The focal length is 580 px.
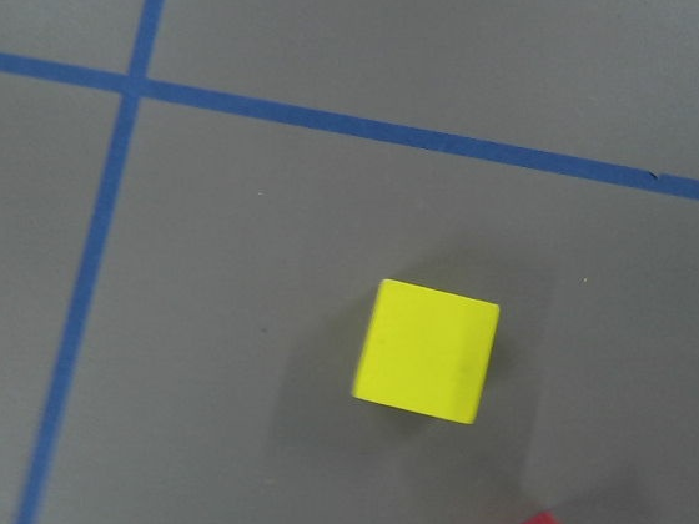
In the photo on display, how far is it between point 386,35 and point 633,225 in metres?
0.156

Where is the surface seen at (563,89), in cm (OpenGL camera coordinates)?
(10.8, 8.7, -29.1)

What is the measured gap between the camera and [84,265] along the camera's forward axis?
0.946 feet

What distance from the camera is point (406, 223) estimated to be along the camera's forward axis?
0.287 m

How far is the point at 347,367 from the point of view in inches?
11.14

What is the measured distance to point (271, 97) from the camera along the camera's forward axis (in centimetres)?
29.3

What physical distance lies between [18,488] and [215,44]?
0.239 meters

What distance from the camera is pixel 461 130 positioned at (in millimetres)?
290

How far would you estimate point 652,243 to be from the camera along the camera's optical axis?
28.5 centimetres

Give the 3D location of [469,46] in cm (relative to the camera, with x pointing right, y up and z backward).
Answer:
(6.1, 11.0, -29.3)

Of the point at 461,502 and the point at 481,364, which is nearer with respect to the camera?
the point at 481,364

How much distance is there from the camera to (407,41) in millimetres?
294

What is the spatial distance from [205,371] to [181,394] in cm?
1.6

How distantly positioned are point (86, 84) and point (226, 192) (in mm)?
91

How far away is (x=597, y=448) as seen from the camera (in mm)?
278

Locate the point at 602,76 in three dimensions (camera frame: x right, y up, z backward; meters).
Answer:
(0.128, 0.094, -0.291)

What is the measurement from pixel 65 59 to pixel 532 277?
0.260m

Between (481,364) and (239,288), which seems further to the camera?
(239,288)

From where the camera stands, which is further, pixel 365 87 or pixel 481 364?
pixel 365 87

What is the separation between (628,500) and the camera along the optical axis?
0.906 feet

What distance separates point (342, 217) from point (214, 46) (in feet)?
0.360
